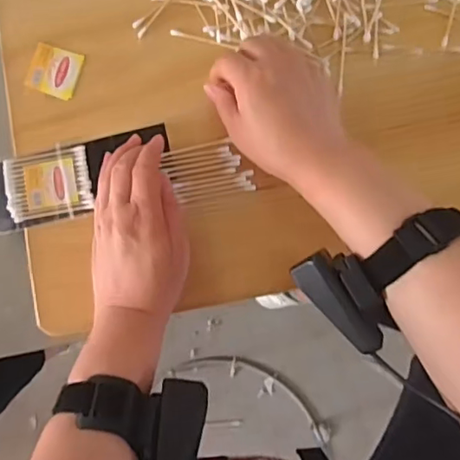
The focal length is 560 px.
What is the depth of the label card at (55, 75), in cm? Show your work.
Opposite edges: (29, 64), (79, 79)
Actual size ≈ 4.7 cm
Apparent size = √((79 − 29)² + (79 − 64)²) = 52 px
Depth = focal length × actual size / apparent size = 560 × 4.7 / 52 = 50.6 cm
